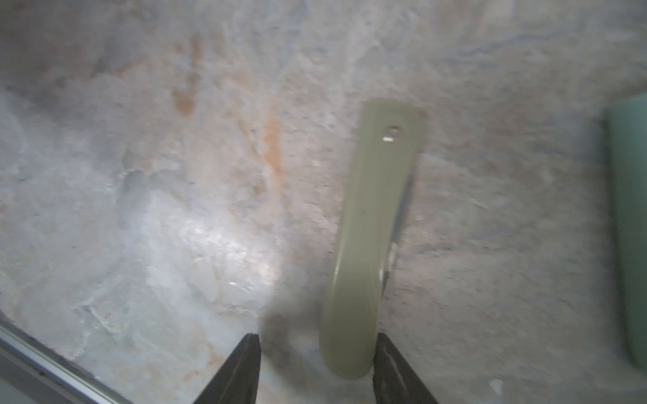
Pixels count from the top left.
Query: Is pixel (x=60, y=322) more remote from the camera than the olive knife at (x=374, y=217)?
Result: yes
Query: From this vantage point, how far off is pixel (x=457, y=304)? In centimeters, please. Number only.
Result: 9.1
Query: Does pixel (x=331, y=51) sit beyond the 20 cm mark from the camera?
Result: no
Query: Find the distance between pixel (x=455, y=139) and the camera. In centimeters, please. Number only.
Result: 8.6
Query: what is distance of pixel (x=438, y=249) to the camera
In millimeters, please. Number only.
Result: 90
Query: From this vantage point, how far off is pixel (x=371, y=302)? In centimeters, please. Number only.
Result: 9.0
